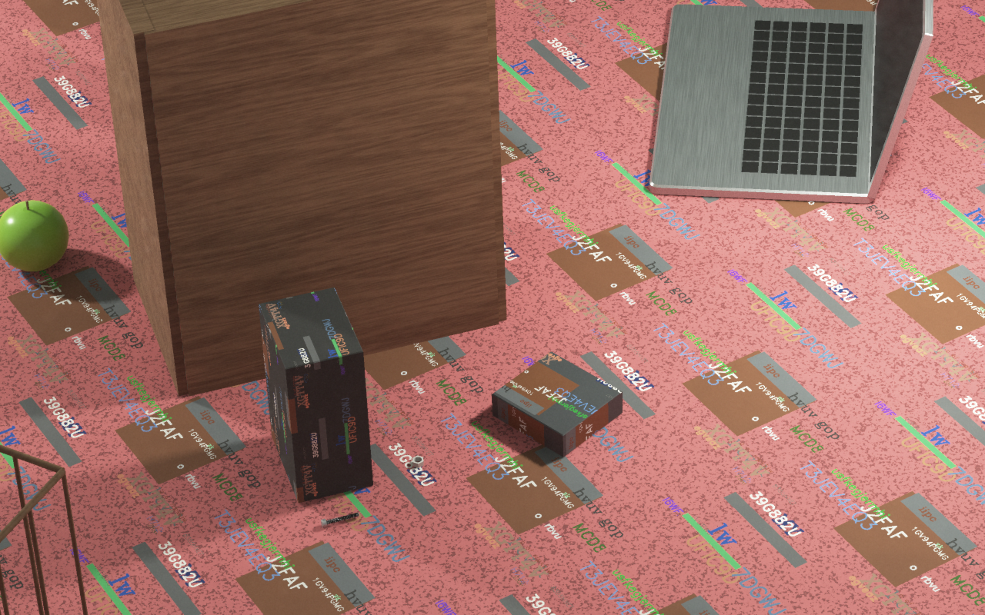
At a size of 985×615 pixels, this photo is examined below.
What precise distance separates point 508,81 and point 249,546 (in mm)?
719

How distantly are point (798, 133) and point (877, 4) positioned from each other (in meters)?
0.23

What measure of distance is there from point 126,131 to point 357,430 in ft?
1.13

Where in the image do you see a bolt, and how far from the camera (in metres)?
(336, 520), 2.709 metres

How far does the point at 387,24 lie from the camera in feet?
8.77

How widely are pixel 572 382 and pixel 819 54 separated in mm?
585

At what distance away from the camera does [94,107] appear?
320.7cm

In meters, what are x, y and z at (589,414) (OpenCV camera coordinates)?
(0.085, 0.095, 2.773)

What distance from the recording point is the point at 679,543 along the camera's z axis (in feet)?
8.79

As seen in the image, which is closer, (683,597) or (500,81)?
(683,597)

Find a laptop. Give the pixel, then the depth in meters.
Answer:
[786, 99], 3.158 meters

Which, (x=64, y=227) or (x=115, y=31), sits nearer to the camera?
(x=115, y=31)

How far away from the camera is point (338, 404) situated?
105.49 inches

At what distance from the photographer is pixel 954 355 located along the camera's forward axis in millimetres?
2861

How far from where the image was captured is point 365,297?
2845mm

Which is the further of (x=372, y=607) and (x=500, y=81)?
(x=500, y=81)

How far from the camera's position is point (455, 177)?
9.172ft

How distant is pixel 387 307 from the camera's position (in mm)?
2861

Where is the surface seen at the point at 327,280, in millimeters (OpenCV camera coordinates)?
(-148, -24, 2820)
